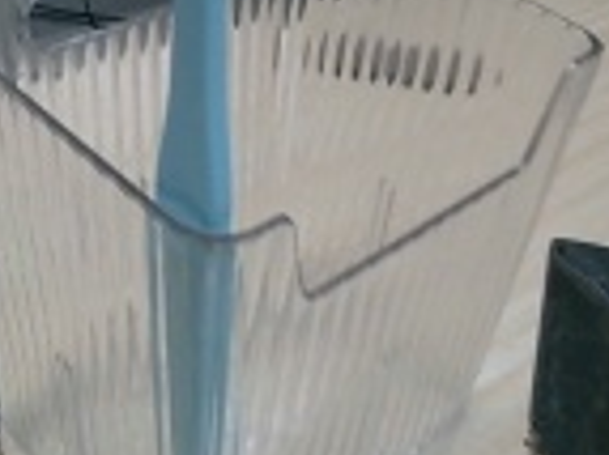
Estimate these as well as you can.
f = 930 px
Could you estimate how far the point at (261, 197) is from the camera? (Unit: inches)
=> approximately 10.4 inches
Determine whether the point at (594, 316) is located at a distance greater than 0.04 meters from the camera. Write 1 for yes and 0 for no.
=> 1
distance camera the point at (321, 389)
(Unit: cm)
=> approximately 16.9 centimeters
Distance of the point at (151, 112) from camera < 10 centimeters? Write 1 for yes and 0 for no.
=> 0
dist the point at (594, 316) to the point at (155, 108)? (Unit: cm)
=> approximately 15.6 centimeters
